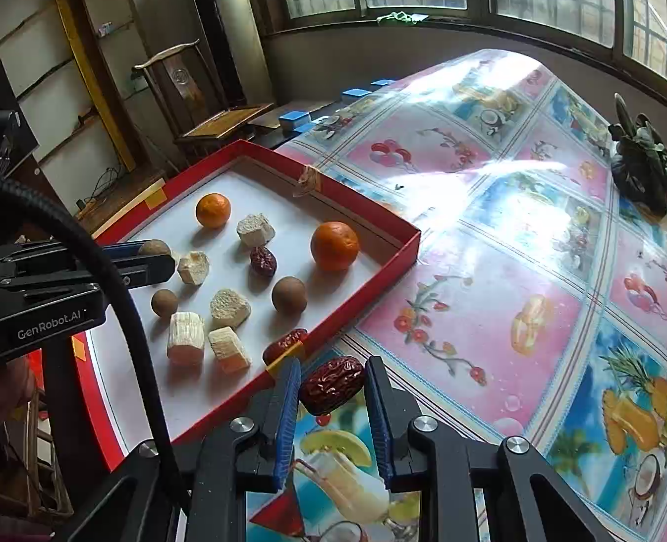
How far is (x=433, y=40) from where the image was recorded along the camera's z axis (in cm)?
99.7

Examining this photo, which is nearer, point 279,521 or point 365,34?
point 279,521

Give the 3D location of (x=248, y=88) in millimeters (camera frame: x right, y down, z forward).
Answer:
(-510, -1119, 1575)

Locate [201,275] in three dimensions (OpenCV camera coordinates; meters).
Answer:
(-0.105, 0.003, 0.229)

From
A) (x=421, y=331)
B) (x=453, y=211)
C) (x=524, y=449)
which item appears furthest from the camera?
(x=453, y=211)

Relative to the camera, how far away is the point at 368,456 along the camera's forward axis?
142 millimetres

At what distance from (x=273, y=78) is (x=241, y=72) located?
320mm

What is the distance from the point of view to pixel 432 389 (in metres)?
0.162

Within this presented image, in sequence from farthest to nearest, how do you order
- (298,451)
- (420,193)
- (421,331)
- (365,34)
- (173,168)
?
(173,168) > (365,34) > (420,193) > (421,331) > (298,451)

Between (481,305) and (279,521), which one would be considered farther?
(481,305)

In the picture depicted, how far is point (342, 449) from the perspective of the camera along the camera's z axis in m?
0.147

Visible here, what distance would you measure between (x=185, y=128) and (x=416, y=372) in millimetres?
1776

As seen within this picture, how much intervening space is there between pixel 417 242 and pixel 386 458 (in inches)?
6.39

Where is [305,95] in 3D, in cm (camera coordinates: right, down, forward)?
(-17.0, -111.3, 170.5)

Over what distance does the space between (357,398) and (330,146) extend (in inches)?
10.89

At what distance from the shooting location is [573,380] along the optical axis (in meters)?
0.143

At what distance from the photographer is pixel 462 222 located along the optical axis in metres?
0.248

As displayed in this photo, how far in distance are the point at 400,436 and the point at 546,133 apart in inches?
17.50

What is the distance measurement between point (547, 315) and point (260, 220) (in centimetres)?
23.3

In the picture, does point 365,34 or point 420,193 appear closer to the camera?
point 420,193

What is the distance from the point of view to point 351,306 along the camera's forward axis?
0.611ft

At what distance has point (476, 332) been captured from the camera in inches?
7.13

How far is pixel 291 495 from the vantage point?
0.431 ft
